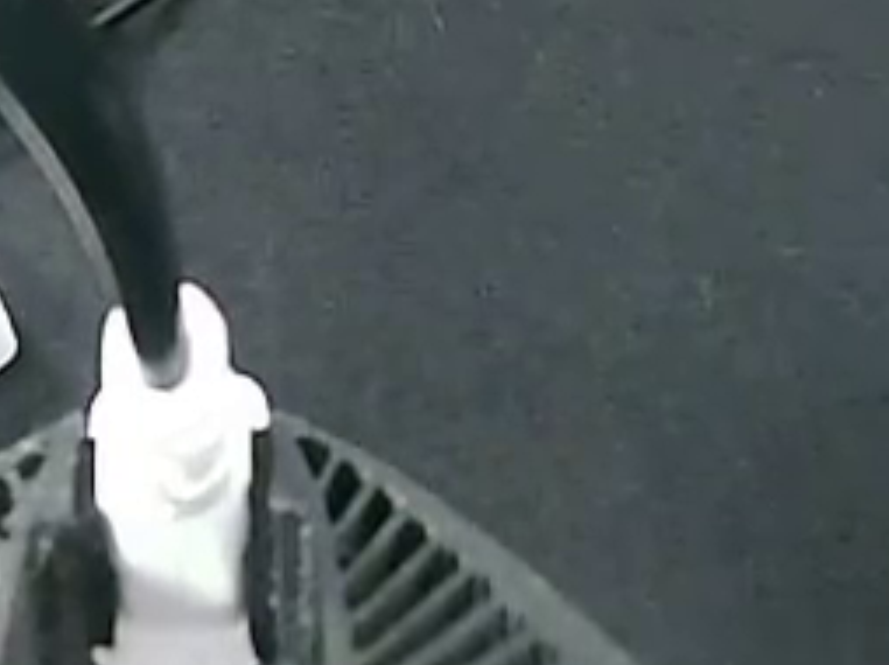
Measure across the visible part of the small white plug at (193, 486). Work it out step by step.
Actual span ≈ 1.2 cm
Opposite edges: (96, 486), (253, 486)
Apparent span = 253 − 96 = 157 px
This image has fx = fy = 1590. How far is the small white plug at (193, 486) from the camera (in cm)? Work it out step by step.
Depth = focal length × actual span / apparent span = 1590 × 1.2 / 157 = 12.2 cm
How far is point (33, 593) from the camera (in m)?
0.111
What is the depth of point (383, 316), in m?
0.296
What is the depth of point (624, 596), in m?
0.264
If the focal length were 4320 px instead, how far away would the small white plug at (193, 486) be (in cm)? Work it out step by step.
Depth = focal length × actual span / apparent span = 4320 × 1.2 / 157 = 33.0 cm
